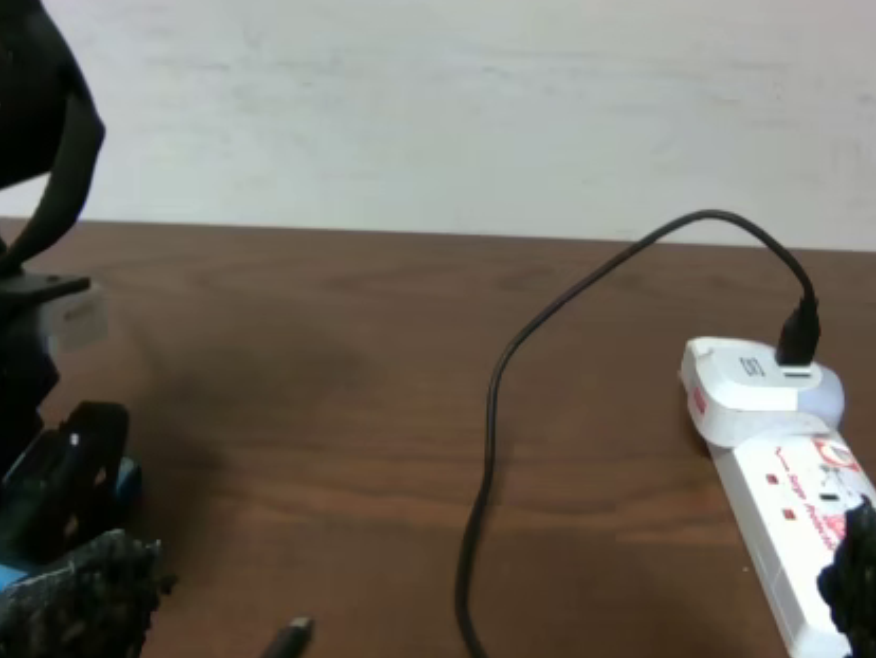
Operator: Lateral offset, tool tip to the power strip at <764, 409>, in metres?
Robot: Roughly 0.137 metres right.
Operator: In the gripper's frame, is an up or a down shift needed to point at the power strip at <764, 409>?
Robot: The gripper should go down.
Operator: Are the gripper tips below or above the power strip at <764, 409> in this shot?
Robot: The gripper tips appear below the power strip at <764, 409> in the shot.
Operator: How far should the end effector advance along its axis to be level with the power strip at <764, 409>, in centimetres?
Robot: 21.3 centimetres in the pointing direction.
